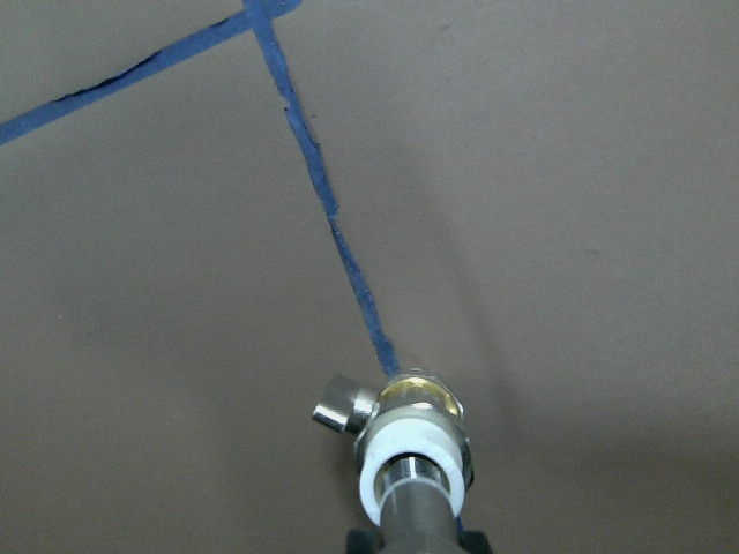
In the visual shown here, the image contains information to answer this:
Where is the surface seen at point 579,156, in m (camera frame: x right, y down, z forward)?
(0.096, -0.055, 0.248)

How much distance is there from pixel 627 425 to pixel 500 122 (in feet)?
0.508

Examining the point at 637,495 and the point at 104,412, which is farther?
the point at 104,412

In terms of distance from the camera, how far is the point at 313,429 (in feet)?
0.885

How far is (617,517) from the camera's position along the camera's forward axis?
0.255 metres

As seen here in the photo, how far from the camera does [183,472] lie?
279 mm

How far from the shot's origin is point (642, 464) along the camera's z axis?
0.829 ft

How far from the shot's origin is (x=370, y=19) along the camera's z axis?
0.254m

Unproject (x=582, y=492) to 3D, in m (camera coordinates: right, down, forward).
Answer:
(0.102, 0.104, 0.256)

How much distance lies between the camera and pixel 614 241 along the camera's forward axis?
9.77 inches

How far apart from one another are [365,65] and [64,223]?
0.175 metres

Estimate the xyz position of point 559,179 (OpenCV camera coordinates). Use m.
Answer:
(0.088, -0.045, 0.249)

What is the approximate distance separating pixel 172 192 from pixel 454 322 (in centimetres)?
15.6

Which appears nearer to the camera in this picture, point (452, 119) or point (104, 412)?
point (452, 119)

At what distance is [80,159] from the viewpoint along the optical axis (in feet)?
0.902

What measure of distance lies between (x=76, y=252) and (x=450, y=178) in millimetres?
196

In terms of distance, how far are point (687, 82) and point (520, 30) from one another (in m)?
0.079

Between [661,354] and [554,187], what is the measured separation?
0.093 meters

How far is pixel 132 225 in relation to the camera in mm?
274

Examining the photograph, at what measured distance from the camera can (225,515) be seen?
0.912 ft
